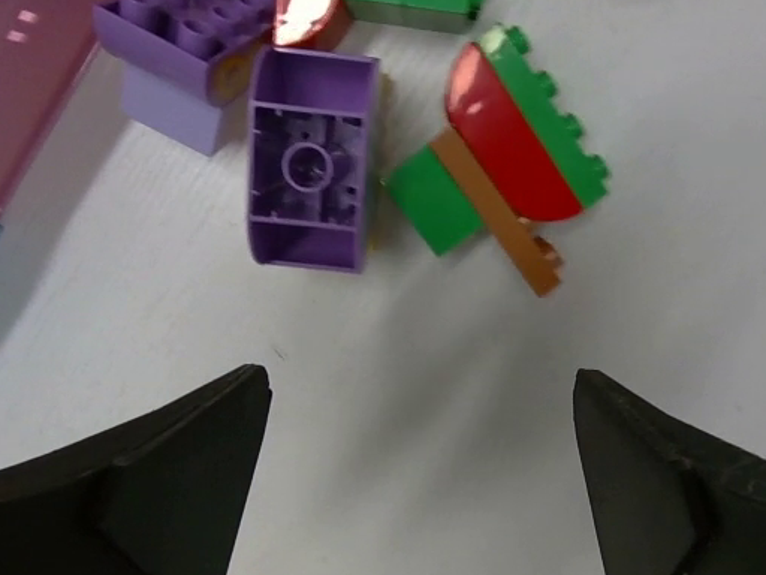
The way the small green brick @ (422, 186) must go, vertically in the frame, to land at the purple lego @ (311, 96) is up.
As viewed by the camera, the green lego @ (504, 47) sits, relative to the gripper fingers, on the right.
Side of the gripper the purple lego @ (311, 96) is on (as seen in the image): left
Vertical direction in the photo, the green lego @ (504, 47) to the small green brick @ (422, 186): down.
